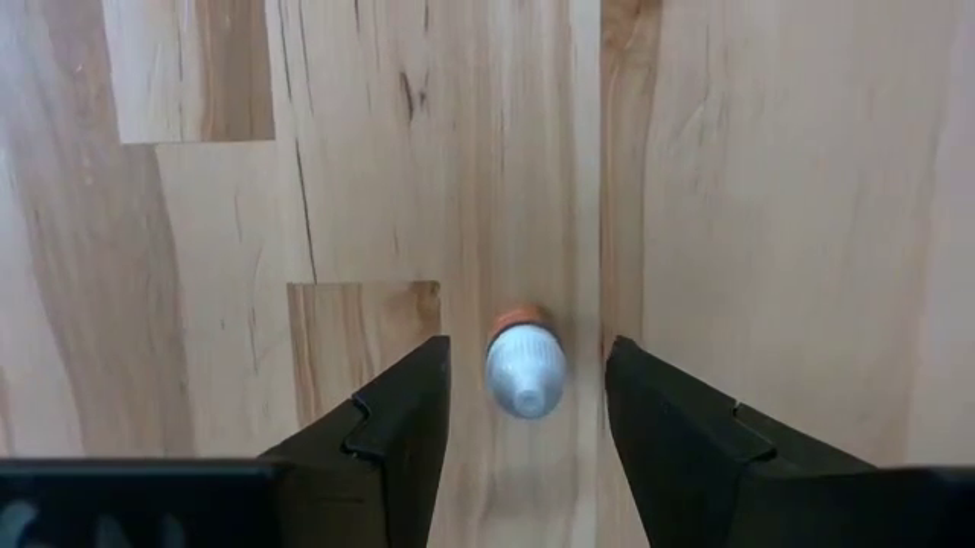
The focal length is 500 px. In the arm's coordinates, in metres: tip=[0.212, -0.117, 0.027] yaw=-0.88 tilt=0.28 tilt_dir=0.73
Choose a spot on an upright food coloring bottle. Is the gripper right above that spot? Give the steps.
Upright food coloring bottle: at (524, 363)
Spot straight below the gripper: (536, 364)
Error right in the picture ≈ -0.003 m
Error up in the picture ≈ 0.000 m
Picture right, in the arm's axes = (cos(yaw), sin(yaw)) = (cos(-0.88), sin(-0.88)) = (0.637, -0.771)
Picture up, in the arm's axes = (-sin(yaw), cos(yaw)) = (0.771, 0.637)
Move = error right * picture right + error up * picture up = -0.003 * (0.637, -0.771) + 0.000 * (0.771, 0.637) = (-0.002, 0.002) m
Target = tip + move = (0.212, -0.117) + (-0.002, 0.002) = (0.210, -0.115) m
Length of the move = sqrt((-0.002)^2 + 0.002^2) = 0.003 m
Lined up (within 0.02 m)? 0.003 < 0.02, so yes
